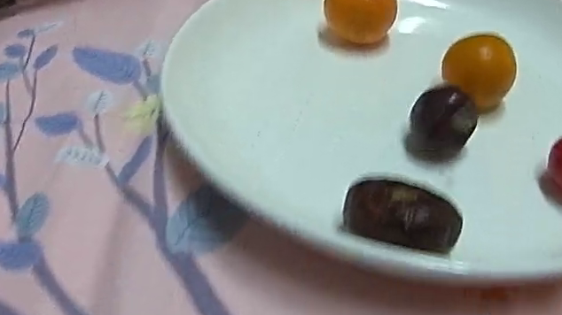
Would a person carrying the dark round fruit seen at (x=442, y=117) over to the white plate seen at (x=284, y=117) have to move it toward the right or the left side of the photo? Answer: left
Compared with 5 centimetres, is the dark round fruit seen at (x=442, y=117) wider? Yes or no? Answer: no
